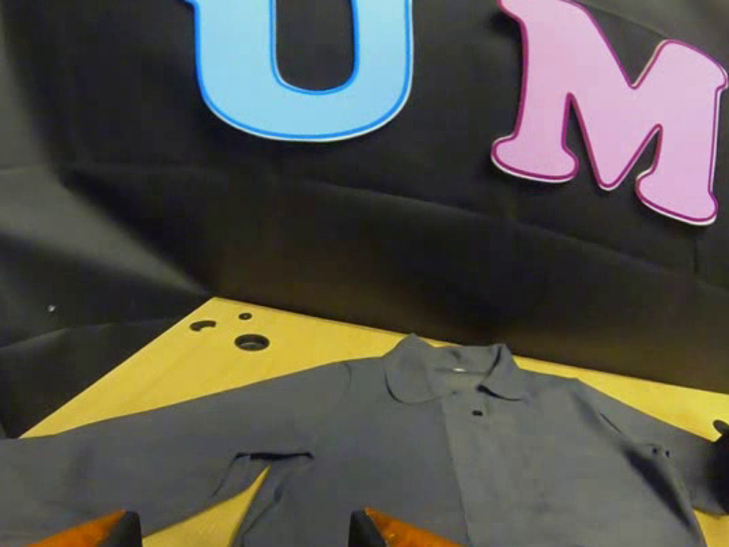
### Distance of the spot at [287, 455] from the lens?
39.8 centimetres

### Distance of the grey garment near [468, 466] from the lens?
41.3 centimetres

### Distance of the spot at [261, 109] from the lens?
54.1 centimetres

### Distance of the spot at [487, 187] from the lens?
54.6 centimetres

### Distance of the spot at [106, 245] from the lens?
69.7 centimetres

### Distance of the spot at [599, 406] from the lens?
53.1 centimetres

